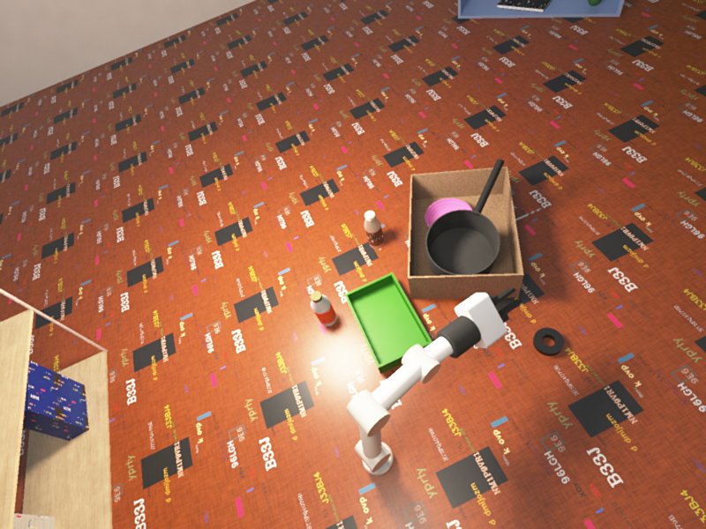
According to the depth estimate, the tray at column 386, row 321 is 1.22 m from the camera.
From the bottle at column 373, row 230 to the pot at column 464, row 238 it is 0.28 m.
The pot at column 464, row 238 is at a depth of 1.28 m.
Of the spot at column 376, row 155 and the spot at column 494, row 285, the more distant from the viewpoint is the spot at column 376, row 155.
